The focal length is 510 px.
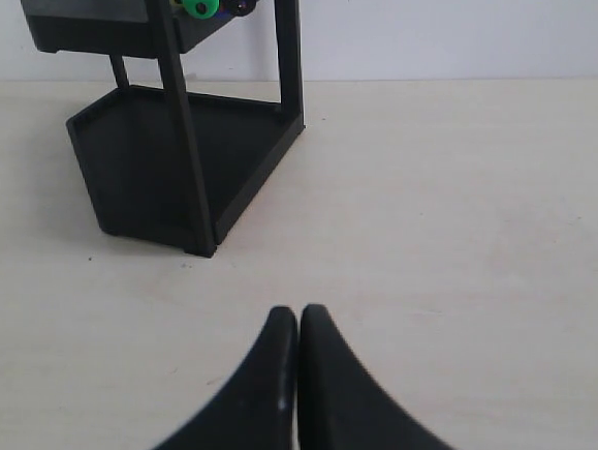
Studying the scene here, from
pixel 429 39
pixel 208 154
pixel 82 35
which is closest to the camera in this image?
pixel 82 35

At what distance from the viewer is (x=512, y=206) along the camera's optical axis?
432 millimetres

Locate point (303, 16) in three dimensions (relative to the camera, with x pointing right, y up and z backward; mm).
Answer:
(5, 254, -614)

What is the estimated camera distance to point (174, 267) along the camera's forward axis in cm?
39.5

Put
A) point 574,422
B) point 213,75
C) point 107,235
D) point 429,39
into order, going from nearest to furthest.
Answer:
point 574,422, point 107,235, point 429,39, point 213,75

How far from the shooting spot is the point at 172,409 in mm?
301

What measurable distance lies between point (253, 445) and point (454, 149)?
486 millimetres

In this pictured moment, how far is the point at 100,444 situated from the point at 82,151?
1.034 ft

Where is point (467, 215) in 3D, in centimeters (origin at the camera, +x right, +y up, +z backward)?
(14.1, 0.8, -42.5)

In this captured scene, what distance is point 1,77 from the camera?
28.24 inches

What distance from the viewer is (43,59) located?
27.32 inches

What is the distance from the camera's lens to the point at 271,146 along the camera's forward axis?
48.5cm

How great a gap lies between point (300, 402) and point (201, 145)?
0.44 metres

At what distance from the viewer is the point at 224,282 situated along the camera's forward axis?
0.38 m

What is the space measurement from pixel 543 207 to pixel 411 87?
26.7 centimetres

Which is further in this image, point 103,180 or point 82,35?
point 103,180

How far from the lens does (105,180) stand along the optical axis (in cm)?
46.6

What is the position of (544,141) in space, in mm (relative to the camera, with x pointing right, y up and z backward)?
(248, 85, -513)

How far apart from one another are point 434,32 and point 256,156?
0.29 metres

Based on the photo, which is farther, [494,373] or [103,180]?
[103,180]

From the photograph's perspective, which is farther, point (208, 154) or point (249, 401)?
point (208, 154)

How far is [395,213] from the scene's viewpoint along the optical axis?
433mm

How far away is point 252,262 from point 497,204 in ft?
0.70
